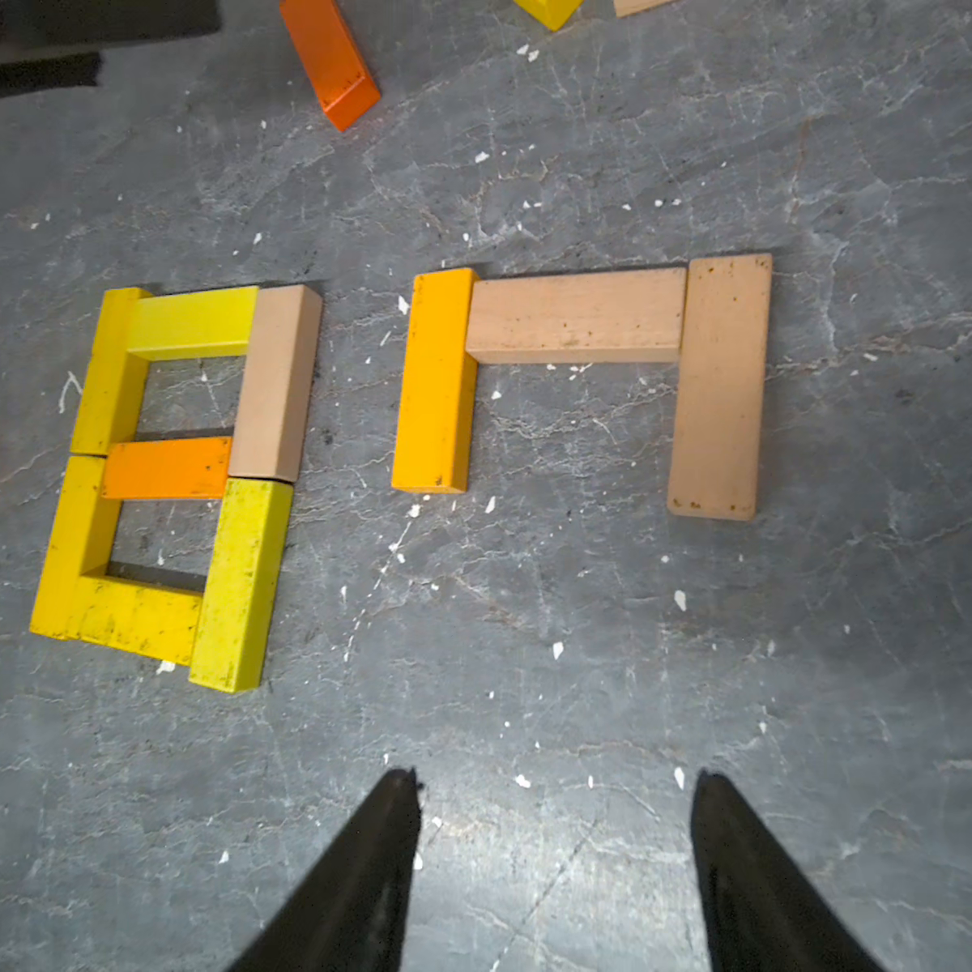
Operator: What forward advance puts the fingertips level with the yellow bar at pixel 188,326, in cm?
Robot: 23.1 centimeters
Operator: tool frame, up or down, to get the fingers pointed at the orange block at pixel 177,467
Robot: down
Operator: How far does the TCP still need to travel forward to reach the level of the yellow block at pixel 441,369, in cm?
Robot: 16.6 centimeters
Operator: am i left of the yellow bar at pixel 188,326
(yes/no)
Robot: no
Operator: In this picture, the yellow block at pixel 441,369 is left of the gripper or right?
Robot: left
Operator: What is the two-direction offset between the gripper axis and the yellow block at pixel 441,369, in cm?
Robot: 5.4 centimeters left, 2.5 centimeters up
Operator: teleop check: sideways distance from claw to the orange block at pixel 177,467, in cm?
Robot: 19.7 centimeters left
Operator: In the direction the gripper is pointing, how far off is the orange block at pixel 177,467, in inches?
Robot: 7.4 inches
